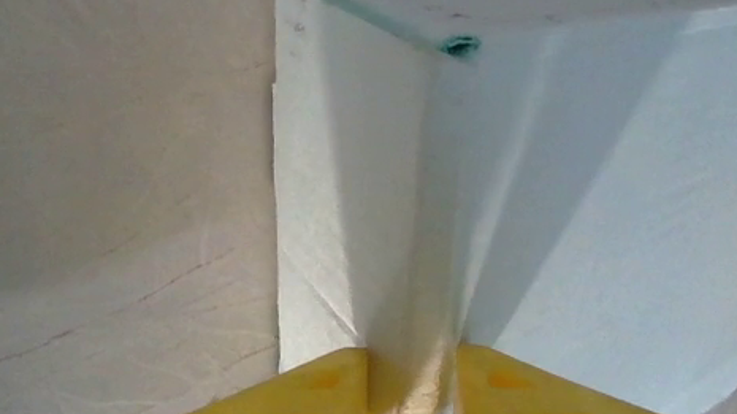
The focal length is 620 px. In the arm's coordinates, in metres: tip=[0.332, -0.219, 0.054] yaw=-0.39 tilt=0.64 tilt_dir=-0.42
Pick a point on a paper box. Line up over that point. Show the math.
Paper box: at (653, 194)
Going straight down, the gripper lands at: (411, 383)
Error right in the picture ~ 0.048 m
Error up in the picture ~ 0.018 m
Picture right, in the arm's axes = (cos(yaw), sin(yaw)) = (cos(-0.39), sin(-0.39)) = (0.925, -0.380)
Picture up, in the arm's axes = (-sin(yaw), cos(yaw)) = (0.380, 0.925)
Move = error right * picture right + error up * picture up = 0.048 * (0.925, -0.380) + 0.018 * (0.380, 0.925) = (0.051, -0.002) m
Goal = tip + move = (0.332, -0.219) + (0.051, -0.002) = (0.383, -0.221) m
Distance to move = sqrt(0.051**2 + (-0.002)**2) = 0.051 m
Lined up already (within 0.02 m)? 0.051 >= 0.02, so no
